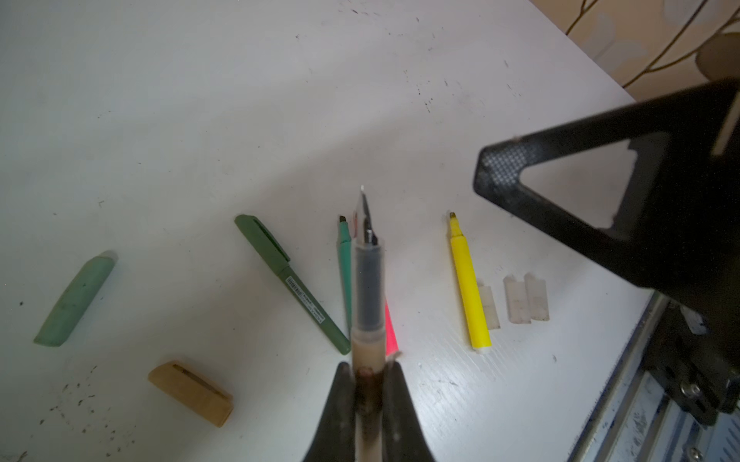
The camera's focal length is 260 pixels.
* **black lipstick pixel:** Not found
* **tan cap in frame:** Yes
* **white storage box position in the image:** Can't see any white storage box
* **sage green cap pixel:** [76, 299]
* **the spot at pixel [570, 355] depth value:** 243 mm
